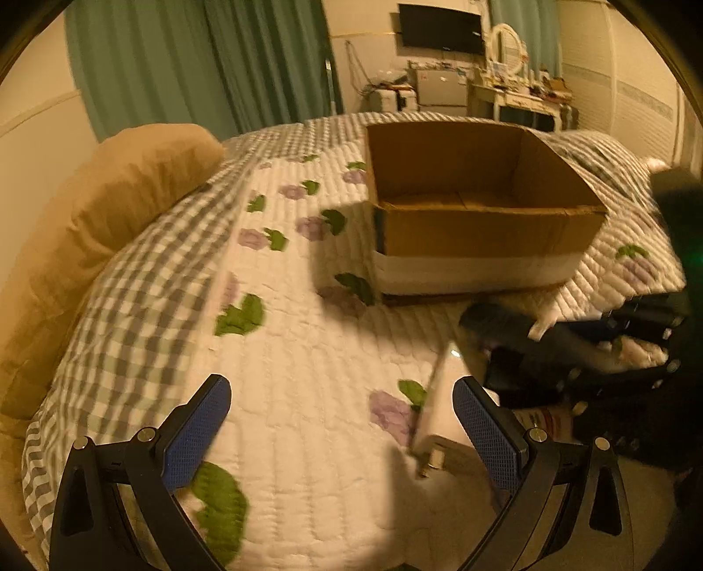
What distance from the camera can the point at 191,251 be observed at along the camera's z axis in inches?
8.42

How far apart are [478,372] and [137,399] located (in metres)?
0.231

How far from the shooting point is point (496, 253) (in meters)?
0.181

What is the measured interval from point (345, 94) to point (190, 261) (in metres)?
2.329

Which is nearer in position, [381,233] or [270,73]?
[381,233]

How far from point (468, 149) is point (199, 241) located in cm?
33.3

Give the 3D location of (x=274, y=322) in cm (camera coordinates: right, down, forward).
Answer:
(-4.4, 1.5, 17.7)

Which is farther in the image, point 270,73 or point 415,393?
point 270,73

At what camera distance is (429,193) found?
0.343m

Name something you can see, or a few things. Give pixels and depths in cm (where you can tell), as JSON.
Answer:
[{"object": "charger", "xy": [440, 409], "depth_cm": 13.8}, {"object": "tan pillow", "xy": [110, 211]}, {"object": "box", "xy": [479, 233], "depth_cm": 16.8}, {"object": "red-and-white tube", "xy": [545, 422], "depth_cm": 12.4}]

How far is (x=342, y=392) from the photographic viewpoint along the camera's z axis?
16.0 cm

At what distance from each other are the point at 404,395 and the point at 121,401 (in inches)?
7.37

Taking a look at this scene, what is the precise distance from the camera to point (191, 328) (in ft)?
0.485

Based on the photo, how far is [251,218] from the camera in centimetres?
30.8

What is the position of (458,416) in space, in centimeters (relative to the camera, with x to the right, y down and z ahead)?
(4.9, 4.8, 9.8)

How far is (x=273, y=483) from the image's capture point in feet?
0.313

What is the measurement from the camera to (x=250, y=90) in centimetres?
170.8

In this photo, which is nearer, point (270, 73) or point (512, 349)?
point (512, 349)
